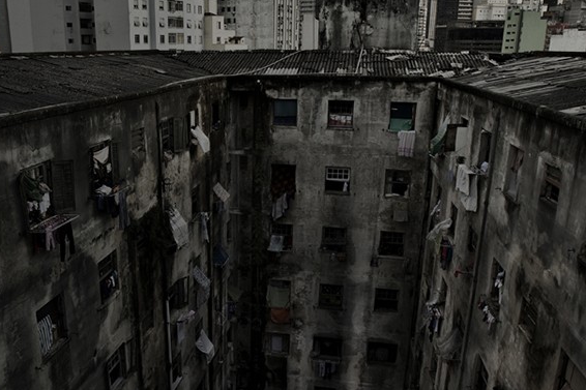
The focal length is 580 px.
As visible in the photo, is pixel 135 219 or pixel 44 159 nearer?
pixel 44 159

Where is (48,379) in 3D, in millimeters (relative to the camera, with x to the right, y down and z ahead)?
(-5994, 4514, 13456)

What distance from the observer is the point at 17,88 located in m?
15.2

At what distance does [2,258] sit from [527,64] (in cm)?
2355

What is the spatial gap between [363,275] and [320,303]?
108 inches

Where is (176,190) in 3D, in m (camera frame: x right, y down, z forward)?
(-4.51, -0.13, 22.01)

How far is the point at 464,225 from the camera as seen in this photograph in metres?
21.4

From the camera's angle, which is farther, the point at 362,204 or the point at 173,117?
the point at 362,204

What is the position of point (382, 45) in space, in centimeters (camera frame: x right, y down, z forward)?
(498, -854, 3481)

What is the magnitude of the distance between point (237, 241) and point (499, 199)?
1484 centimetres

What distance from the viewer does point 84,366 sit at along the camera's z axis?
50.4ft

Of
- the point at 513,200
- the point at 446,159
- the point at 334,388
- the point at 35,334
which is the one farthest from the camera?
the point at 334,388

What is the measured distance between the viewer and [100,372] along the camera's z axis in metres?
16.4

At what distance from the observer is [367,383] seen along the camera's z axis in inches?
1203

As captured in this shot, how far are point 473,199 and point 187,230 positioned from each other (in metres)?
10.3

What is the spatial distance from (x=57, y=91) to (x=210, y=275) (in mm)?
13319

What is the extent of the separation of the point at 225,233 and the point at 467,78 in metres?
12.8

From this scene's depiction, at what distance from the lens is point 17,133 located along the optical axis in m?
11.9

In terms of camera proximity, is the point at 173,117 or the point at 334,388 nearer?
the point at 173,117

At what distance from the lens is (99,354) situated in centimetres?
1626

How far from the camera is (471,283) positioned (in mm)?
20088

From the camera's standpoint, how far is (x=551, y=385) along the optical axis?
44.4 feet

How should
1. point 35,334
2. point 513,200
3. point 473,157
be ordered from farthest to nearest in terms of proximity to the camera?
point 473,157, point 513,200, point 35,334
